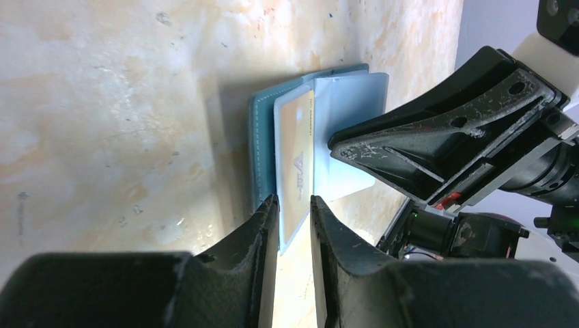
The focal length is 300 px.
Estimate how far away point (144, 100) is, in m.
0.115
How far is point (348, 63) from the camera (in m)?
0.233
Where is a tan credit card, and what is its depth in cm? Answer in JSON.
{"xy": [296, 113], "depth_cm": 16.5}
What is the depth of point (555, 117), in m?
0.163
